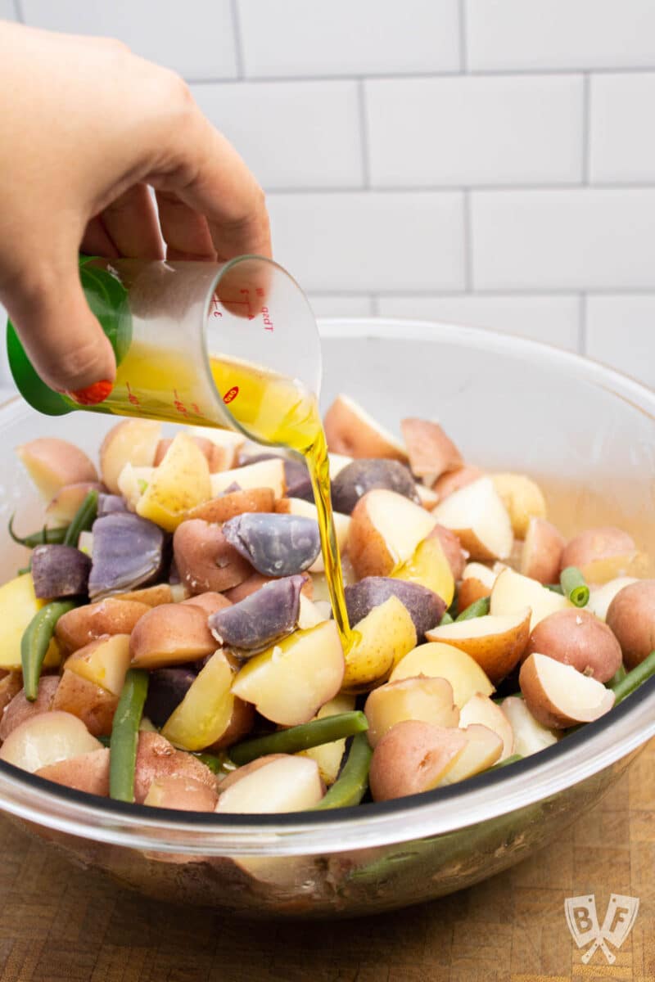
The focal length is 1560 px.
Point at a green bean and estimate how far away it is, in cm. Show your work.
Position in the image: (300, 736)
Edges: (230, 755), (366, 720)
Apparent span = √((366 − 230)² + (755 − 720)²) = 140 px
Physical span ≈ 4.8 cm
Depth = focal length × physical span ÷ apparent span = 1560 × 4.8 ÷ 140 = 53.5 cm
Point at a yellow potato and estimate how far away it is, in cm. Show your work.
Position in the image: (378, 645)
Edges: (350, 691), (403, 604)
Apparent span = √((403 − 350)² + (691 − 604)²) = 102 px
Physical span ≈ 3.7 cm
Depth = focal length × physical span ÷ apparent span = 1560 × 3.7 ÷ 102 = 56.6 cm
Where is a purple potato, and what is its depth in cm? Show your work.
Position in the image: (404, 593)
Edges: (345, 591), (444, 609)
Apparent span = √((444 − 345)² + (609 − 591)²) = 101 px
Physical span ≈ 3.8 cm
Depth = focal length × physical span ÷ apparent span = 1560 × 3.8 ÷ 101 = 58.7 cm
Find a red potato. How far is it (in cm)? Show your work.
Position in the image: (413, 759)
Edges: (370, 785), (461, 731)
Apparent span = √((461 − 370)² + (785 − 731)²) = 106 px
Physical span ≈ 3.4 cm
Depth = focal length × physical span ÷ apparent span = 1560 × 3.4 ÷ 106 = 50.0 cm
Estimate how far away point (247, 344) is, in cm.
55.6
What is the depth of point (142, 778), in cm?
51.4
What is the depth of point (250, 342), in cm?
55.6
